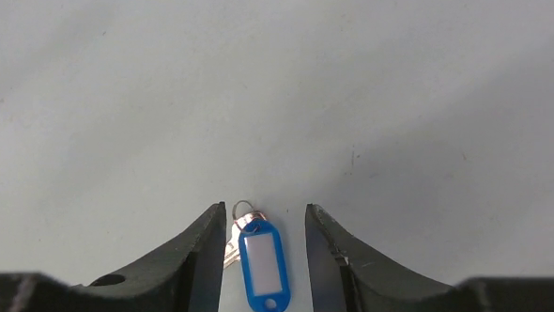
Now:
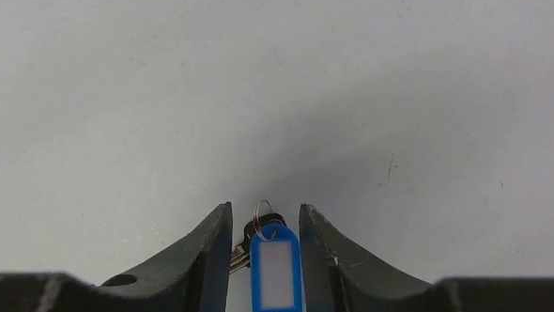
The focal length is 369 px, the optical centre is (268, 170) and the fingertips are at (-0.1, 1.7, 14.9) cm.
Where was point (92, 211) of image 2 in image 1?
[115, 229]
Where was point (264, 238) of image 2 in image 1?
[246, 232]
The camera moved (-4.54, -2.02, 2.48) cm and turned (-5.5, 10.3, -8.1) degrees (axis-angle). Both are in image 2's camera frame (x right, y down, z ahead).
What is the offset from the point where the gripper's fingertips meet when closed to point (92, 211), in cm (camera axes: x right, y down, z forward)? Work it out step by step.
In image 1: (115, 229)
Lens distortion: small
Corrected for the turn = (115, 229) rotated by (5.5, -10.3, 8.1) degrees = (27, 168)
Shift in x = 27 - 92 = -65 px
Pixels from centre = 27 - 268 = -241 px
Depth = (focal length * move right - pixels from centre * move ahead) / shift = (369 * (-4.54) - (-241) * 2.48) / (-65) = (-1675.26 - (-597.68)) / (-65) = -1077.58 / (-65) = 16.6 cm
Right of the camera = (x - centre x) * depth / focal length = (92 - 268) * 16.6 / 369 = -7.9 cm
Down from the camera = (y - centre y) * depth / focal length = (211 - 170) * 16.6 / 369 = 1.8 cm
From the fingertips = (right, down, depth) - fingertips = (-7.9, 1.8, 16.6) - (-0.1, 1.7, 14.9) = (-7.8, 0.1, 1.7) cm
Between the fingers? no
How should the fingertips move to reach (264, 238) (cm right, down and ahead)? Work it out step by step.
In image 1: (246, 232)
Lens distortion: small
Corrected for the turn = (246, 232) rotated by (5.5, -10.3, 8.1) degrees = (172, 189)
Shift in x = 172 - 264 = -92 px
Pixels from centre = 172 - 268 = -96 px
Depth = (focal length * move right - pixels from centre * move ahead) / shift = (369 * (-4.54) - (-96) * 2.48) / (-92) = (-1675.26 - (-238.08)) / (-92) = -1437.18 / (-92) = 15.6 cm
Right of the camera = (x - centre x) * depth / focal length = (264 - 268) * 15.6 / 369 = -0.2 cm
Down from the camera = (y - centre y) * depth / focal length = (238 - 170) * 15.6 / 369 = 2.9 cm
From the fingertips = (right, down, depth) - fingertips = (-0.2, 2.9, 15.6) - (-0.1, 1.7, 14.9) = (-0.1, 1.2, 0.7) cm
Between the fingers? maybe
